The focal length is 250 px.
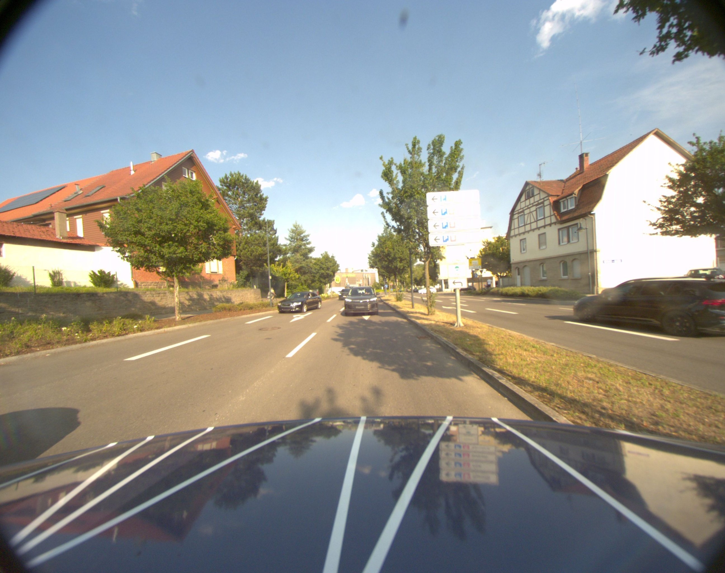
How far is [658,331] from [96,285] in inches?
1103

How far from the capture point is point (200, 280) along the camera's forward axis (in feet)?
79.8

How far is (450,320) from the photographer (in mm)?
10638

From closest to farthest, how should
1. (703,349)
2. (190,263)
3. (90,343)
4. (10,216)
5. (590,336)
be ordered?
(703,349) < (590,336) < (90,343) < (190,263) < (10,216)

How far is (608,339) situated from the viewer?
6937mm

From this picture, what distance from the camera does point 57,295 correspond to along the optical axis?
13.3 meters

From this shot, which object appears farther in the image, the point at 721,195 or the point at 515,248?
the point at 515,248

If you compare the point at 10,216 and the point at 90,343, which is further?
the point at 10,216

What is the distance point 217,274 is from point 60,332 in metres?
19.0

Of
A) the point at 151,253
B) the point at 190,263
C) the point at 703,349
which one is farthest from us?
the point at 190,263

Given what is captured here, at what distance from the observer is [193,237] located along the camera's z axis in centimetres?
1212

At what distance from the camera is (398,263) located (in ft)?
66.7

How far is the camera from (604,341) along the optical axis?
6624 millimetres

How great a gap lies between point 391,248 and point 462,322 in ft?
40.5

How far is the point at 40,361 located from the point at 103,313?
1047cm

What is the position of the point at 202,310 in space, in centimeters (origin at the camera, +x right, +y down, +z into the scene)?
(-1321, 173, 2083)

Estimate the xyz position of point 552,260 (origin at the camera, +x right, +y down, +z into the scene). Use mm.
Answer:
(18009, -2774, 24271)

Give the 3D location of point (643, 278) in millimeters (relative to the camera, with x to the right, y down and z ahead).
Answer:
(21608, -818, 19694)

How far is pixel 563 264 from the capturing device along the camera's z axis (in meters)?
23.4

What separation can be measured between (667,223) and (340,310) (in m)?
18.4

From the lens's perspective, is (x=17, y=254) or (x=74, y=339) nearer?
(x=74, y=339)

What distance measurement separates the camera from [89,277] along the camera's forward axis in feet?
55.7

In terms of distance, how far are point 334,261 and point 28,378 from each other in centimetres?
3288
